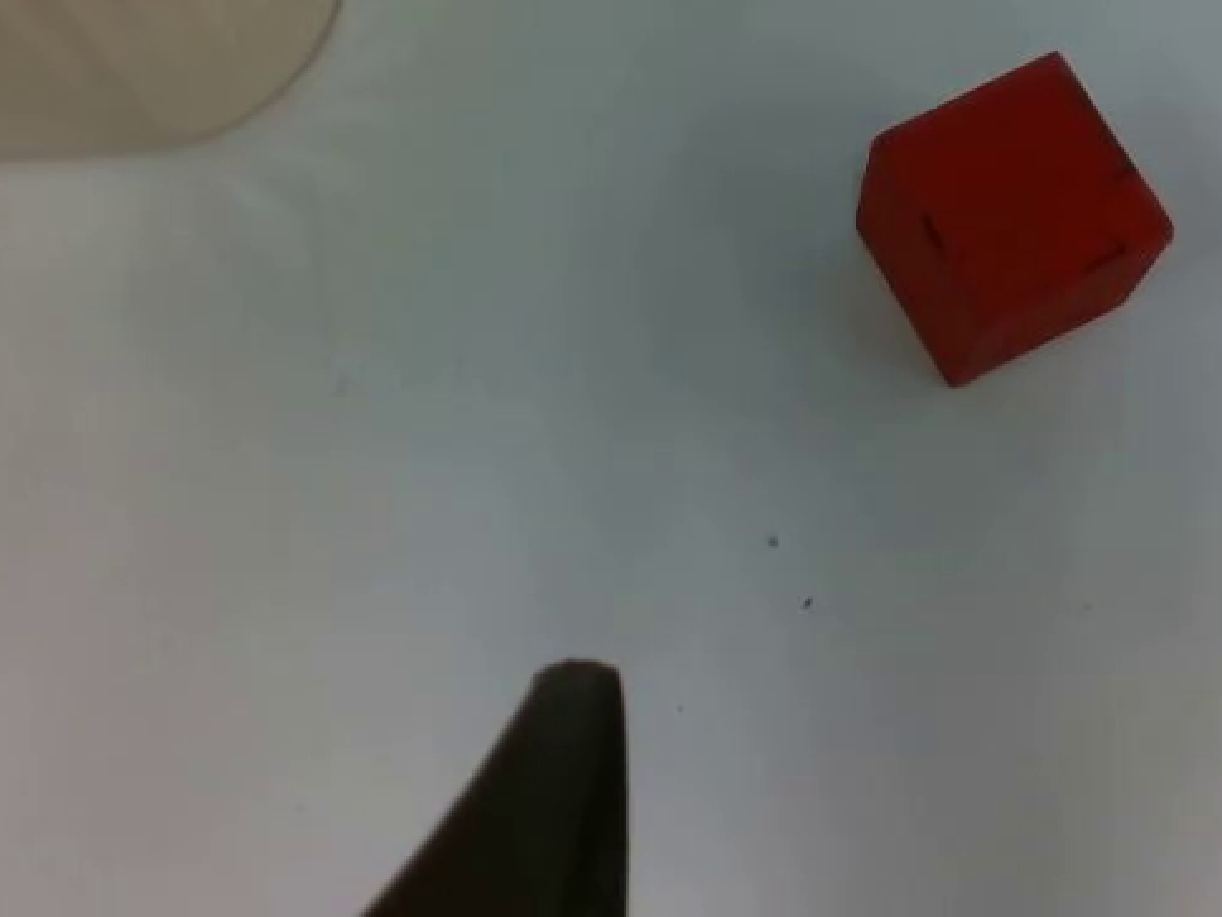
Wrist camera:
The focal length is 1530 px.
Can I get the width of the block? (Unit: mm) Digits only. -> 67
How far does the block lie from the point of view of this shot? (Unit: mm) Digits only. -> 337
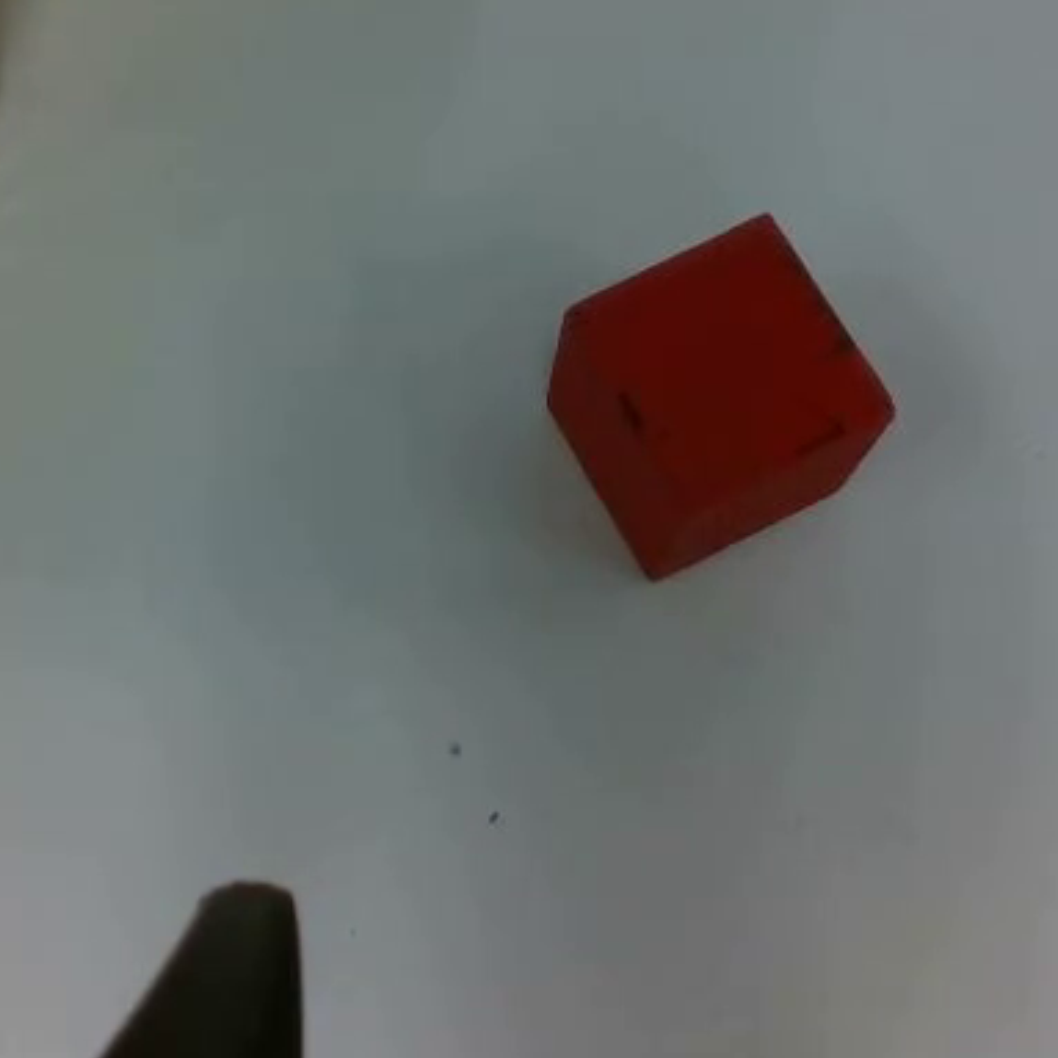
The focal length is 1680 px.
Can I get the width of the small red block? (Unit: mm) Digits only. -> 67
How far does the small red block lie from the point of view of this shot? (Unit: mm) Digits only. -> 337
